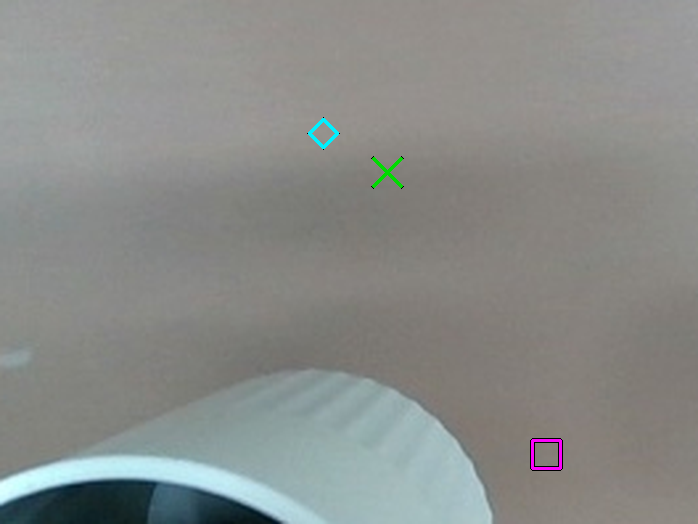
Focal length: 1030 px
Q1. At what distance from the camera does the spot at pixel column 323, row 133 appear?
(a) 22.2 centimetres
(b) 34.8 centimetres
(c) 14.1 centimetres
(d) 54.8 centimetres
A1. b

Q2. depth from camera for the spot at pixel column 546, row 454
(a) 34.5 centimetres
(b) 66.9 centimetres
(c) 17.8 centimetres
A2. a

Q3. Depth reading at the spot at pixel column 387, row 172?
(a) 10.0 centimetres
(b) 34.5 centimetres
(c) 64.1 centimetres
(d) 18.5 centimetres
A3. b

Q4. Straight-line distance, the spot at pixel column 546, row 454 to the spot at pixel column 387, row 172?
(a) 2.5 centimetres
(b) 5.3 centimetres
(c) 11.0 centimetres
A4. c

